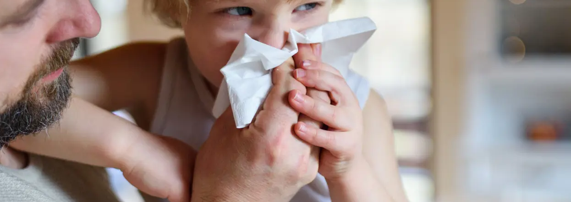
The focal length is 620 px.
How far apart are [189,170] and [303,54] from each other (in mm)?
213

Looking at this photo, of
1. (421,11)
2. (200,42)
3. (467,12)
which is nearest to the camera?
(200,42)

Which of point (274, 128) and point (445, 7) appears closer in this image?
point (274, 128)

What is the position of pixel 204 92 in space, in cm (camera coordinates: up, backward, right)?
(1, -92, -12)

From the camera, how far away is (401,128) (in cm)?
503

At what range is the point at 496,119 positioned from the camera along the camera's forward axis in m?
4.00

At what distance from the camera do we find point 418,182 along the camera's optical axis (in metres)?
4.48

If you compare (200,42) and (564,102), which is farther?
(564,102)

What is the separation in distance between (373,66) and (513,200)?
162cm

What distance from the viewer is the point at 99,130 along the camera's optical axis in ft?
2.49

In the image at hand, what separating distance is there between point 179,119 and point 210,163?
18 cm

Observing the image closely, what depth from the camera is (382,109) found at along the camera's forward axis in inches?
38.4

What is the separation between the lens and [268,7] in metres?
0.79

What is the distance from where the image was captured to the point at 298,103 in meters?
0.74

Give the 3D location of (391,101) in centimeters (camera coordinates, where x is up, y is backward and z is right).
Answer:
(-1, -505, 85)

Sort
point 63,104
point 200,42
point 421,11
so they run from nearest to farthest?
1. point 63,104
2. point 200,42
3. point 421,11

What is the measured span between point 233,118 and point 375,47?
13.8 feet

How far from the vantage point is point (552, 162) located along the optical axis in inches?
147

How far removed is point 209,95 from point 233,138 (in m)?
0.19

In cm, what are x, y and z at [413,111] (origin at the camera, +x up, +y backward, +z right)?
(-9, -505, 103)

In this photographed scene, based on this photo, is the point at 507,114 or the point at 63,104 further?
the point at 507,114

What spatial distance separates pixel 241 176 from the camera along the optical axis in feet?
2.42

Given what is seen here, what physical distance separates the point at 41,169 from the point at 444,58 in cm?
324
